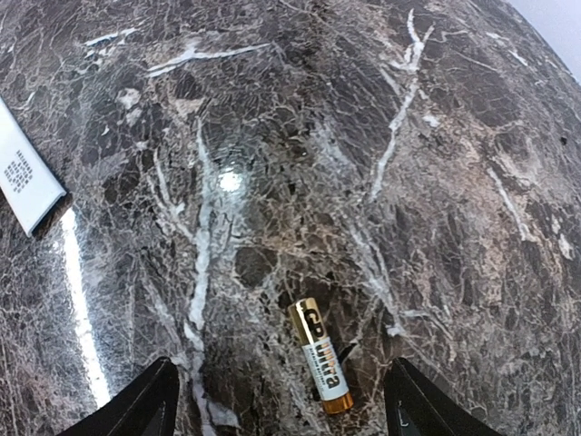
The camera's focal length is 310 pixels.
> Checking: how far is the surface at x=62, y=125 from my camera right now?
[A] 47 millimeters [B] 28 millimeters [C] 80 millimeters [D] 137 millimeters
[D]
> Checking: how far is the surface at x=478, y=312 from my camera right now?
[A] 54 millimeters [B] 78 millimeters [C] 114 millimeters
[C]
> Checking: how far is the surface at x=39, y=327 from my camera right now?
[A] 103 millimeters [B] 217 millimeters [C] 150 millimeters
[A]
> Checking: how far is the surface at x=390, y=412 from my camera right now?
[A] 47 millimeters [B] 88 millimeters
[B]
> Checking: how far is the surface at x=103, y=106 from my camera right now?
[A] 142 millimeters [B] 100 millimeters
[A]
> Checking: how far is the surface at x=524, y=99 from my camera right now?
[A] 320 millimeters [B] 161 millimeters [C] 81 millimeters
[B]
